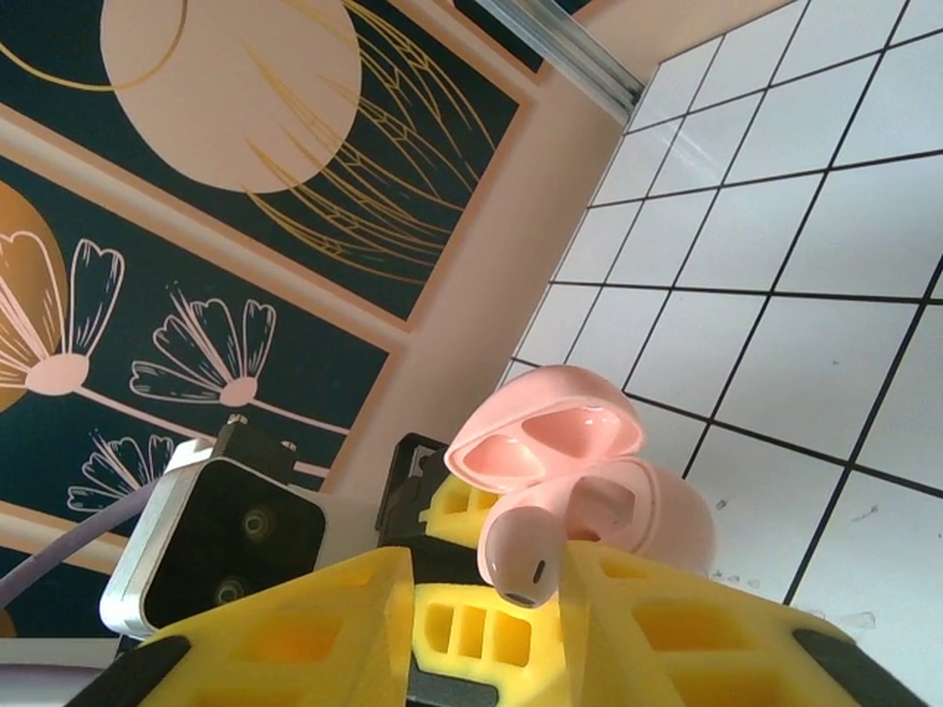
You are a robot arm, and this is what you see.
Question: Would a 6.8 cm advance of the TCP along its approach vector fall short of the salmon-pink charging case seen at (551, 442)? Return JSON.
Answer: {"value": false}

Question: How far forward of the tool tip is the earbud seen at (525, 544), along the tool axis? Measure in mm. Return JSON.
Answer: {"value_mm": 12}

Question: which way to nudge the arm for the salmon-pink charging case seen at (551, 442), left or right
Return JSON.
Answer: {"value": "right"}

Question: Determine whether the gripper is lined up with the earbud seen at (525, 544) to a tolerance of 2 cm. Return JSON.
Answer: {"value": true}

